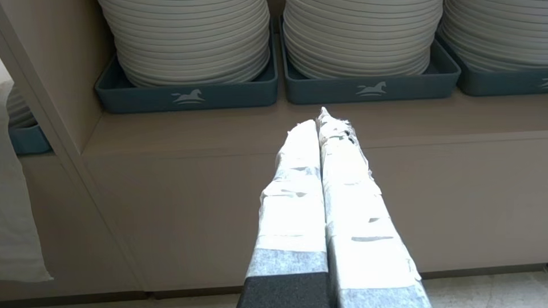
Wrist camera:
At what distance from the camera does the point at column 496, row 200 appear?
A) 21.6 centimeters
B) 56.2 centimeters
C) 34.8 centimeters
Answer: B) 56.2 centimeters
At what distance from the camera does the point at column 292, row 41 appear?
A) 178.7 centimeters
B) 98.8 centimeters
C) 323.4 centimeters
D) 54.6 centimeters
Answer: D) 54.6 centimeters
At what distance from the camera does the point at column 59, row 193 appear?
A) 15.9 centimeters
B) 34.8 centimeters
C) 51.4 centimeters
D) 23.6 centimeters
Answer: C) 51.4 centimeters
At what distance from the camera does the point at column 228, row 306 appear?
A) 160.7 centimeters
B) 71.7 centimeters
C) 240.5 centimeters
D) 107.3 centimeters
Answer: B) 71.7 centimeters
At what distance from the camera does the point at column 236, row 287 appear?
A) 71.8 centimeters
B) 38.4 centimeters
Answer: A) 71.8 centimeters
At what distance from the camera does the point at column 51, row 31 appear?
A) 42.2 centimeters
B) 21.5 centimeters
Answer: A) 42.2 centimeters
